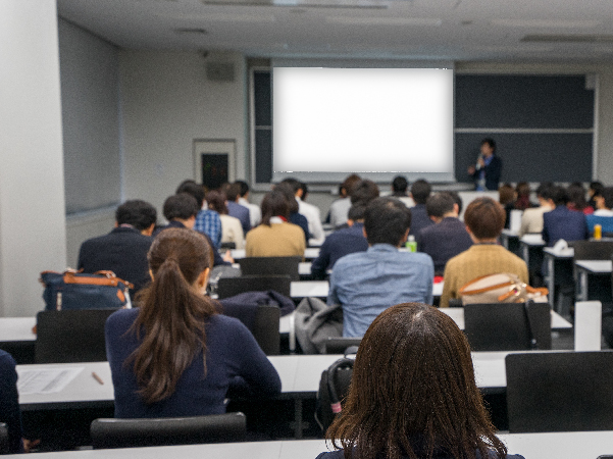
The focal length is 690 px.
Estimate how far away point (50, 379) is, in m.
2.348
